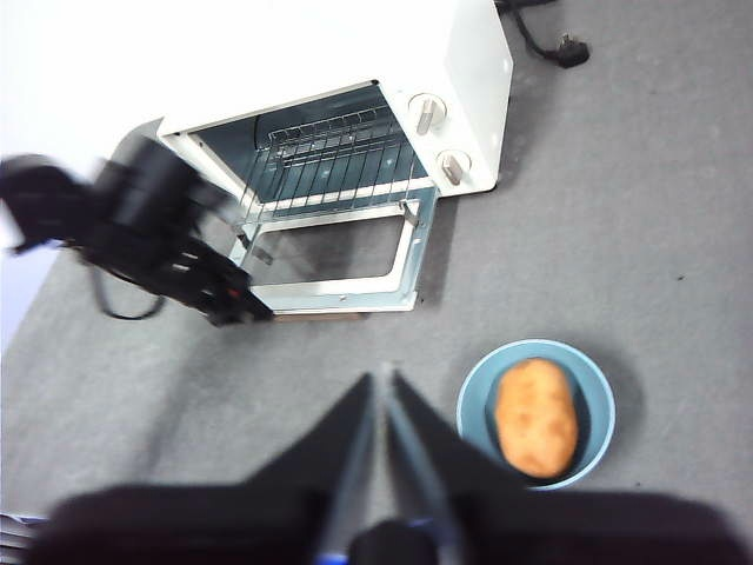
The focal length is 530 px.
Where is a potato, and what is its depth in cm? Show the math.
Position in the image: (534, 414)
Edge pixels: (526, 360), (545, 476)
Apparent size = sqrt((545 - 526)^2 + (476 - 360)^2) = 118 px
Real size ≈ 9.2 cm
Depth = focal length * real size / apparent size = 530 * 9.2 / 118 = 41.3 cm
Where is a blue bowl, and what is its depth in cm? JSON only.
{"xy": [590, 387], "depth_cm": 42.9}
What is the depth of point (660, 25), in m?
0.635
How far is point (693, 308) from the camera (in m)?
0.454
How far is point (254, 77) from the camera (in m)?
0.577
